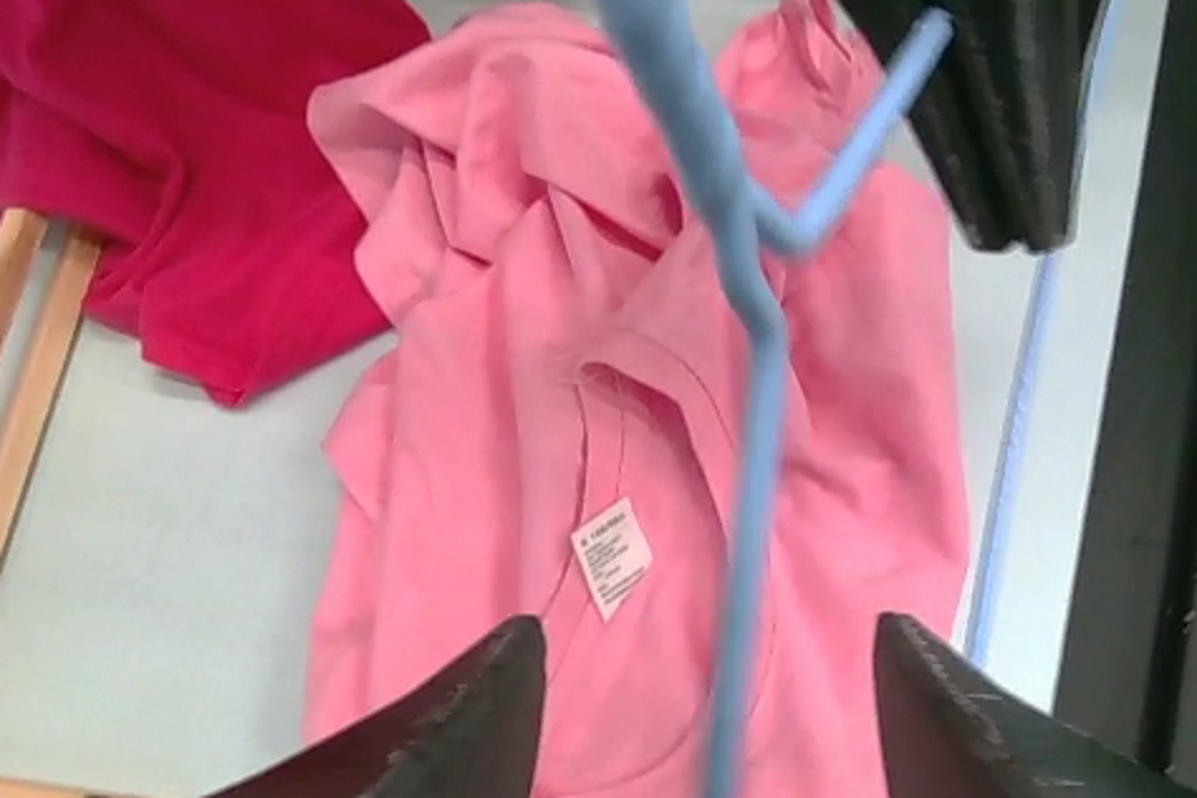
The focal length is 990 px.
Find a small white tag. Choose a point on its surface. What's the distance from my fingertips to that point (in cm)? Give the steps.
Where the fingertips would meet: at (705, 638), depth ≈ 14.9 cm
Small white tag: at (612, 549), depth ≈ 38.3 cm
Forward = object depth − fingertip depth = 38.3 − 14.9 = 23.4 cm
Right of the fingertips ≈ -3.9 cm
Down from the fingertips ≈ -0.7 cm
Total distance = √(forward² + right² + down²) = √(23.4² + (-3.9)² + (-0.7)²) = 23.7 cm
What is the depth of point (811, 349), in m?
0.401
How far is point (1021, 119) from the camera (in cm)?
14.6
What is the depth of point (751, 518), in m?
0.378
